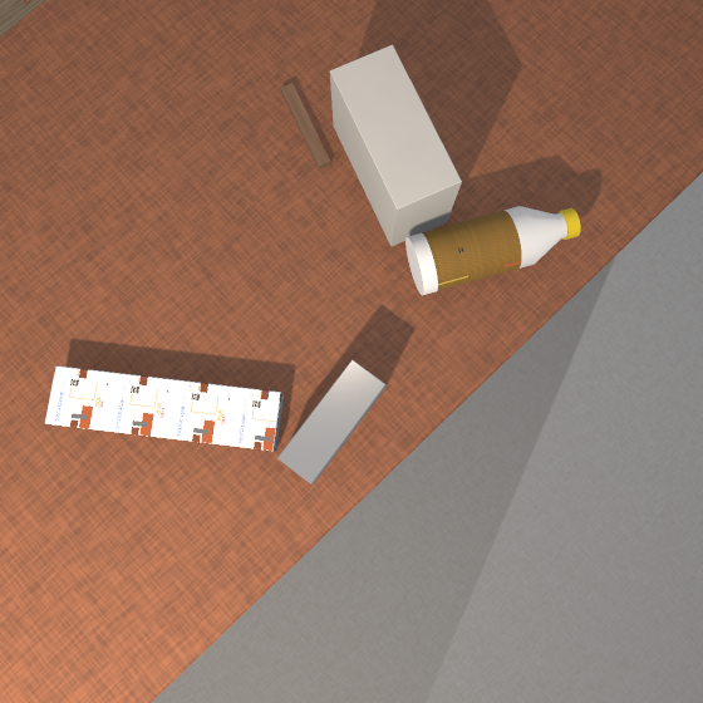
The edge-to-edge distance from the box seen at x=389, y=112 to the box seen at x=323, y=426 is 13.6 centimeters.
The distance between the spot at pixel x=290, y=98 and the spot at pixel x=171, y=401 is 35.3 centimeters.
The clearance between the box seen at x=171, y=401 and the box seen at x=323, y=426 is 1.0 centimeters.
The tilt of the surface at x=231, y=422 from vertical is 90°.
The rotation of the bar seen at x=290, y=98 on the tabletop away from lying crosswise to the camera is 65°.
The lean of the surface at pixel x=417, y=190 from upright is 90°.
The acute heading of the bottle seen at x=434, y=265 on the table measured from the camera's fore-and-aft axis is 77°.
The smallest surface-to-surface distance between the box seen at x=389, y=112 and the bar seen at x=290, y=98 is 2.0 centimeters.
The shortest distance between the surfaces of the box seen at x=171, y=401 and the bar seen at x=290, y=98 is 24.9 centimeters.
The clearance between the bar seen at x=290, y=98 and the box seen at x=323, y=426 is 22.0 centimeters.
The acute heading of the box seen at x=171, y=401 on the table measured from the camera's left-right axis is 7°.
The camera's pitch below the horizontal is 81°.
